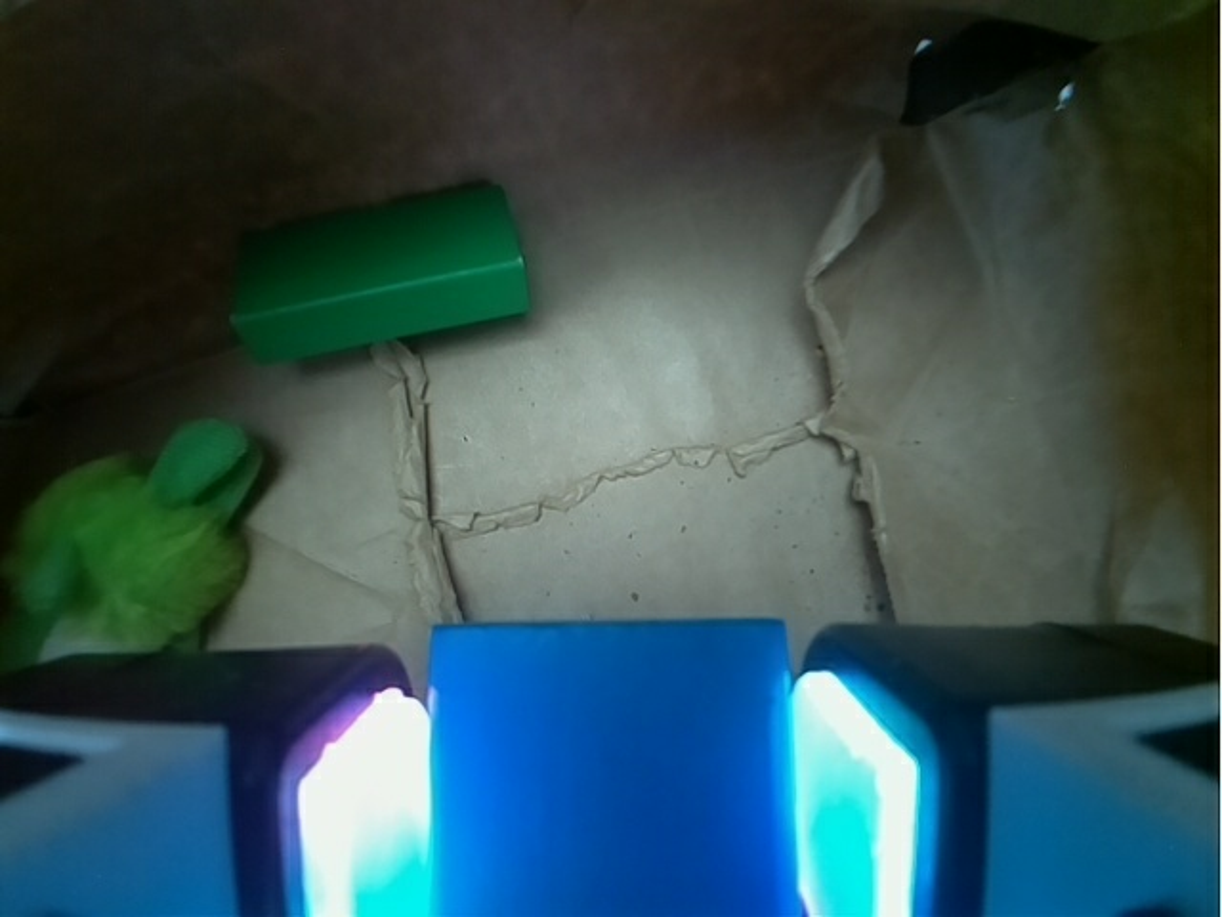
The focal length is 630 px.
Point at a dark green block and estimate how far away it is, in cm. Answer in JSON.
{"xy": [382, 270], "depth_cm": 13.7}
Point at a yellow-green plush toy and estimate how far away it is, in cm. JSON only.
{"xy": [136, 543], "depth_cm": 12.6}
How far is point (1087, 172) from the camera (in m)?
0.130
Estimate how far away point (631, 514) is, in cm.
16.3
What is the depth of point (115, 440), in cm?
15.5
